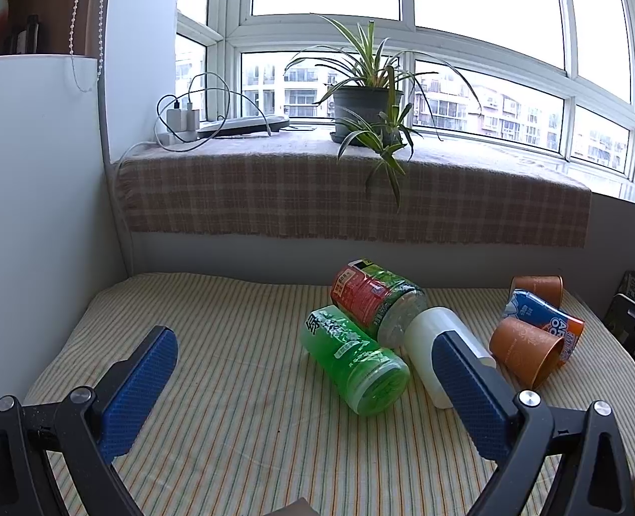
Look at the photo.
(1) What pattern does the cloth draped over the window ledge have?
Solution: A plaid pattern
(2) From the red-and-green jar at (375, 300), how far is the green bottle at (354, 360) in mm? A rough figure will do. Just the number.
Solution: 87
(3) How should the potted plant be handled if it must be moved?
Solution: Grip the pot and keep it upright
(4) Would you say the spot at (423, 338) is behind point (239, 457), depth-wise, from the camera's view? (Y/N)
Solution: Y
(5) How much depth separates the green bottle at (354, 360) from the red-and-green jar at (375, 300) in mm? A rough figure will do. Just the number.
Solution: 67
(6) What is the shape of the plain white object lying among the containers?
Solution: Cylindrical
